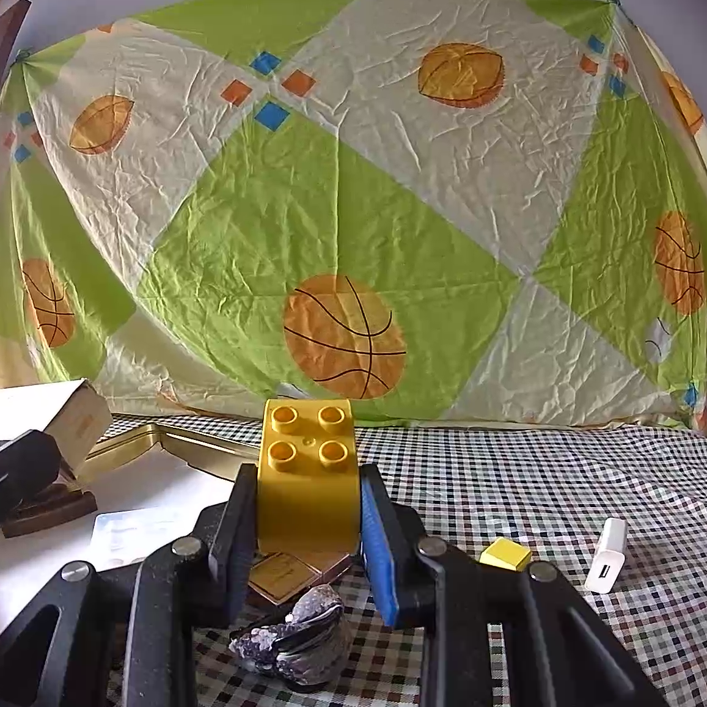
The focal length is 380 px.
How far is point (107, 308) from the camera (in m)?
0.542
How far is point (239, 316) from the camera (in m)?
0.490
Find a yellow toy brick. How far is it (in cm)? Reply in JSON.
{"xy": [306, 468], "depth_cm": 11.3}
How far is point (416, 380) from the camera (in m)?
0.467
